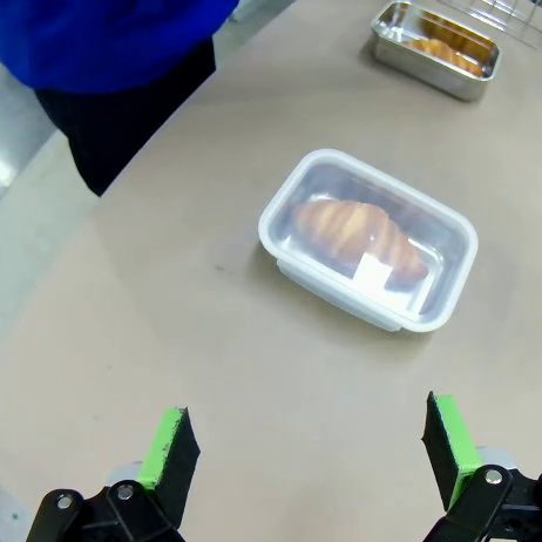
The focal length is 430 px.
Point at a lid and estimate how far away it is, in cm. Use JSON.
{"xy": [372, 245], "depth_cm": 40.3}
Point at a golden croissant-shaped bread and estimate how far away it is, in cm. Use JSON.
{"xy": [343, 231], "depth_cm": 40.6}
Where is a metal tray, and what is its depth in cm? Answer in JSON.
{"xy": [402, 22], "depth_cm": 58.4}
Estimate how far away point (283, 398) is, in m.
0.383
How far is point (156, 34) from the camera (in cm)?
40.2
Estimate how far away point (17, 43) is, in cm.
31.6
